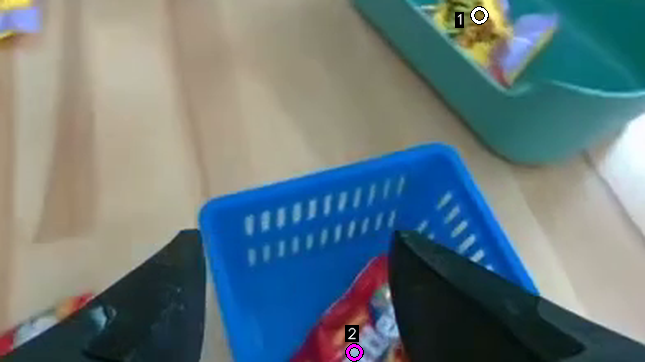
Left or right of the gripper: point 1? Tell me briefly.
In this image, point 1 sits on the gripper's right.

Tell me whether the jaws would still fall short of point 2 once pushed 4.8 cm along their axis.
Yes.

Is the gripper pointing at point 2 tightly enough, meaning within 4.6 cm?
No.

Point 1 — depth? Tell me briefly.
The distance between the lens and point 1 is 31.6 cm.

